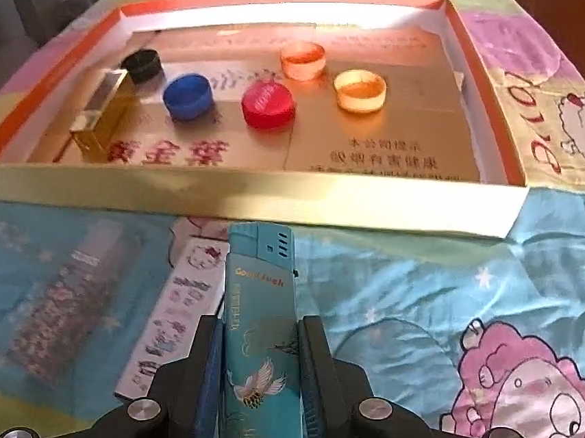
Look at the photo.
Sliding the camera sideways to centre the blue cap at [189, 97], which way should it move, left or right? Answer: left
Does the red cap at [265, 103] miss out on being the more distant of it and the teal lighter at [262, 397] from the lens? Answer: no
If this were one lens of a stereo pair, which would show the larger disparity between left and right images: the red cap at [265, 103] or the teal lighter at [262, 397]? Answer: the teal lighter
